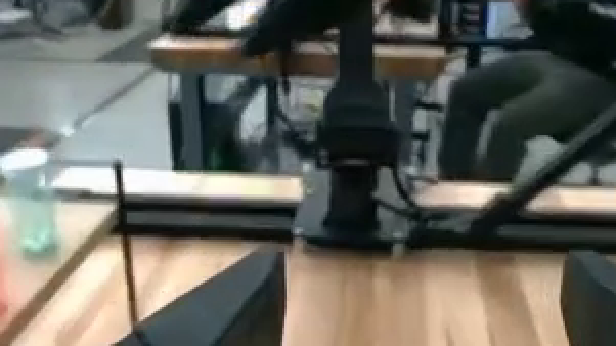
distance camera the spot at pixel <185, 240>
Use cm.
Looks like 75.0 cm.
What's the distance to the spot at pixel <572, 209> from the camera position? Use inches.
Looks like 29.8 in.
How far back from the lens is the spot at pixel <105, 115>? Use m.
Roughly 3.785 m from the viewpoint.
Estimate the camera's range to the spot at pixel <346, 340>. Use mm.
Estimated at 571 mm.
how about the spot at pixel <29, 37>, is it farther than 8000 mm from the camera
No
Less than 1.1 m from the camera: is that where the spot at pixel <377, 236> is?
Yes
